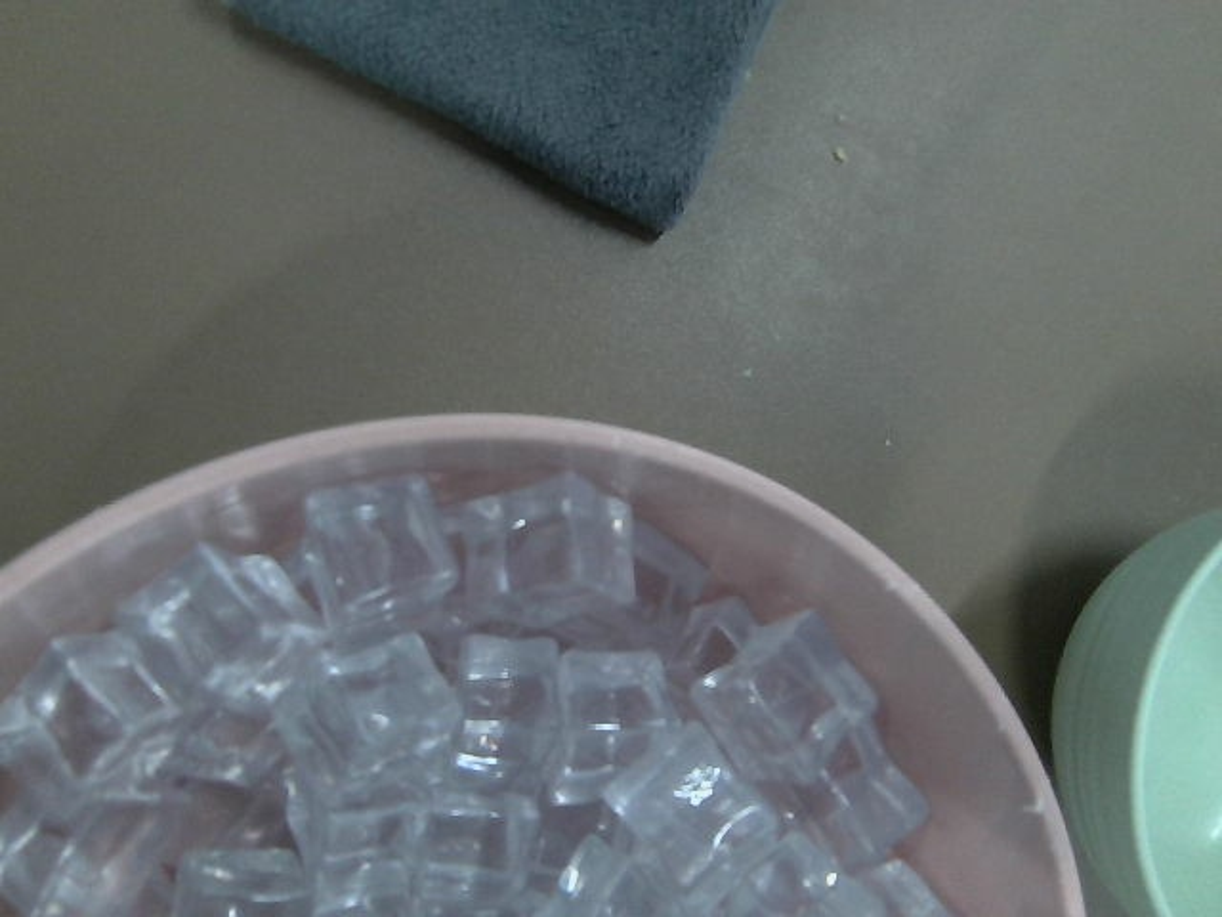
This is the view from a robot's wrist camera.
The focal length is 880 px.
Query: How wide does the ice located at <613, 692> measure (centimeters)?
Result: Around 2.0 cm across.
